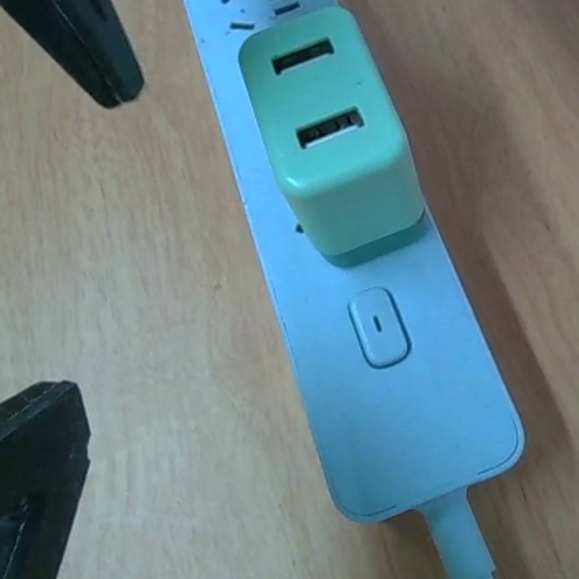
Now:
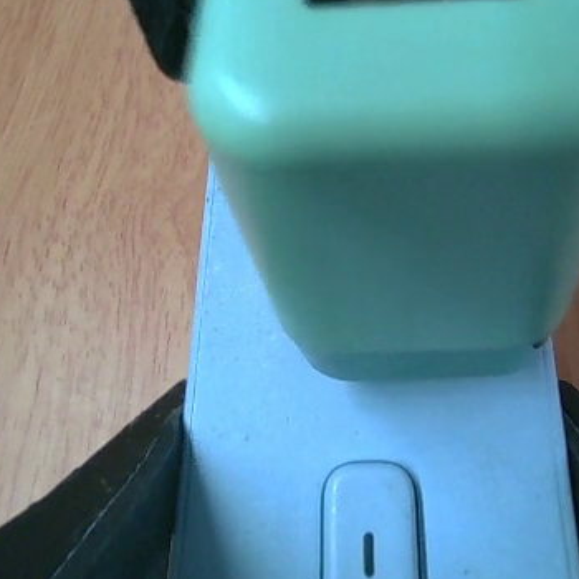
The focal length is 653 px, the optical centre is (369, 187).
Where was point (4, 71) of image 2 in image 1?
[5, 37]
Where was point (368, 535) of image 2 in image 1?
moved
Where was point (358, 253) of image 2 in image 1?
moved
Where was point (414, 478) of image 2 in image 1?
moved
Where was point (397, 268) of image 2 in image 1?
moved
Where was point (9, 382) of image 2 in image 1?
[86, 194]
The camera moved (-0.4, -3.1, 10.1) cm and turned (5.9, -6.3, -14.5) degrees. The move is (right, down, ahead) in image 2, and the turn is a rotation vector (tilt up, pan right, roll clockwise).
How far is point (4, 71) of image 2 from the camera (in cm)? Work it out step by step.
Match in image 1: (5, 37)
Lens distortion: small
Corrected for the turn = (5, 37) rotated by (-5.9, 6.3, 14.5) degrees = (137, 40)
Shift in x = 137 − 4 = 133 px
Pixels from centre = 137 − 369 = -232 px
Depth = (focal length × move right − pixels from centre × move ahead) ÷ shift = (653 × (-0.4) − (-232) × 10.1) ÷ 133 = (-261.2 − (-2343.2)) ÷ 133 = 2082 ÷ 133 = 15.7 cm
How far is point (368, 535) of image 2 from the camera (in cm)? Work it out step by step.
Match in image 1: it moved, so can't triangulate
Estimated depth ≈ 6.6 cm
